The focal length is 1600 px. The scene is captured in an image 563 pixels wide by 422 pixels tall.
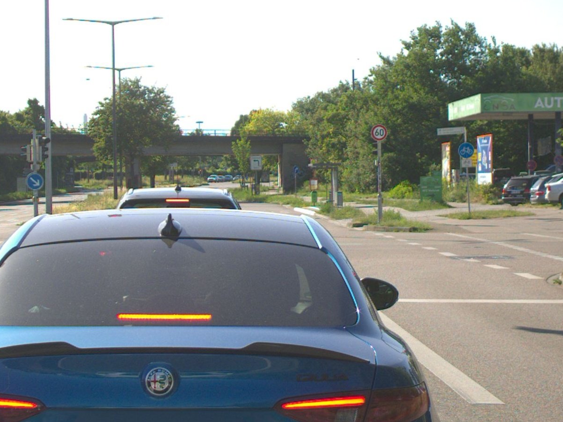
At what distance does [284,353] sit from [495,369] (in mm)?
9086

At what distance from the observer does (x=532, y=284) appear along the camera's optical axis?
2467cm

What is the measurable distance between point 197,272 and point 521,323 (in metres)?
13.4

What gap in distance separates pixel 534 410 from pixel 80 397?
699cm

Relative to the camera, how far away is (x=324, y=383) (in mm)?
4630

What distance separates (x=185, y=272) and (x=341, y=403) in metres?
0.76

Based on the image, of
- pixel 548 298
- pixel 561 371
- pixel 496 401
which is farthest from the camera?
pixel 548 298

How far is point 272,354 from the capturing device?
190 inches

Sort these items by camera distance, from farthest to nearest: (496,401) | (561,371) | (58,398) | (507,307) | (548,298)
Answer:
1. (548,298)
2. (507,307)
3. (561,371)
4. (496,401)
5. (58,398)

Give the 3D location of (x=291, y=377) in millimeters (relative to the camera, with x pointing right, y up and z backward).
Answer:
(28, -473, -4584)

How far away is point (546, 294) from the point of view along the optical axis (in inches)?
888

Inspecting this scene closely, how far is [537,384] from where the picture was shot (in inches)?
497

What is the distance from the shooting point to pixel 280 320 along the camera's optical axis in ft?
16.8

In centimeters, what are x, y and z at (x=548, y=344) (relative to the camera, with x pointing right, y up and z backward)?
(263, -131, -1594)

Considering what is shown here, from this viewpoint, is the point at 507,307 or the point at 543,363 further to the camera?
the point at 507,307

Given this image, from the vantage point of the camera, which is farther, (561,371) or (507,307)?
(507,307)

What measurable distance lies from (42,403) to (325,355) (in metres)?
0.90

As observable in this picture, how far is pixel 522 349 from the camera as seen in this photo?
50.3 feet

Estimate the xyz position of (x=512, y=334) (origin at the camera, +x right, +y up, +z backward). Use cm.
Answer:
(243, -129, -1696)

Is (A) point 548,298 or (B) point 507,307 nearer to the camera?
(B) point 507,307

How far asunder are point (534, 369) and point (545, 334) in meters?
3.31

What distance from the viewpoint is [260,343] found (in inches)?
192

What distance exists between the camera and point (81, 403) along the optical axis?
4585 mm
